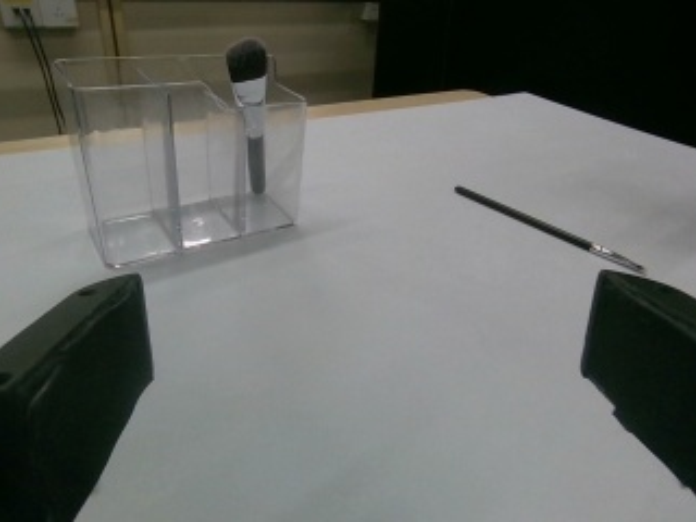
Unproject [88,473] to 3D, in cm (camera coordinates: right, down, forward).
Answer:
(-3.8, 3.1, 6.6)

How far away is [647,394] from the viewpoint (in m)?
0.079

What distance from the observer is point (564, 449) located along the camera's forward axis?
0.202 meters

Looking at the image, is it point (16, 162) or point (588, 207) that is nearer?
point (16, 162)

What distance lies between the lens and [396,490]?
0.177 metres

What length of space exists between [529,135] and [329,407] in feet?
1.501

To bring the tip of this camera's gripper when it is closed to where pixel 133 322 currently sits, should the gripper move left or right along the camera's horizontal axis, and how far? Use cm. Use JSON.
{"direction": "left", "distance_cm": 4.0}

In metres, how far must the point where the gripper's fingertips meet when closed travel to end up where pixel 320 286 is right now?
0.162

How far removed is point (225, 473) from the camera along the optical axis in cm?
17.3

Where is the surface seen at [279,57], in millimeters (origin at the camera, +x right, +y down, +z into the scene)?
(-246, -724, 1666)

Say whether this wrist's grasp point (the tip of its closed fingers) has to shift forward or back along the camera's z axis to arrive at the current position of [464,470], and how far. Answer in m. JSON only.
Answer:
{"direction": "forward", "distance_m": 0.074}

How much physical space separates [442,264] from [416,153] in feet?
0.630

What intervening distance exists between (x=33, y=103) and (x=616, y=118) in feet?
4.845

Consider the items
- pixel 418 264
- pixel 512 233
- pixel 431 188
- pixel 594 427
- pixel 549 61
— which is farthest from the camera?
pixel 549 61

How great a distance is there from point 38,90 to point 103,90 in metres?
1.303

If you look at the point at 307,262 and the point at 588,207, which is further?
the point at 588,207

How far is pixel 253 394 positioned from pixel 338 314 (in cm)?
6.9

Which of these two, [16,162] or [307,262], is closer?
[307,262]

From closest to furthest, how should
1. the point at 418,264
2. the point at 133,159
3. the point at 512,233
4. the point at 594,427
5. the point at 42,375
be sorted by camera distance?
1. the point at 42,375
2. the point at 594,427
3. the point at 133,159
4. the point at 418,264
5. the point at 512,233

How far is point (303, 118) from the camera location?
0.283 meters

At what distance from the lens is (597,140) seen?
1.837ft

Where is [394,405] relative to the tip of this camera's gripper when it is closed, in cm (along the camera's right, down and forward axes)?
(1.7, 5.6, 9.5)

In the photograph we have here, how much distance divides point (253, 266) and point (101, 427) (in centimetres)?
21.3

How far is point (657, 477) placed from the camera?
0.197 m

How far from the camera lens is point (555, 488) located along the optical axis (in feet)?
0.612

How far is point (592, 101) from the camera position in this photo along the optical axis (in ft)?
3.763

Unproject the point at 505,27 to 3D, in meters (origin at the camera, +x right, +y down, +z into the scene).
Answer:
(0.426, -0.636, 1.304)
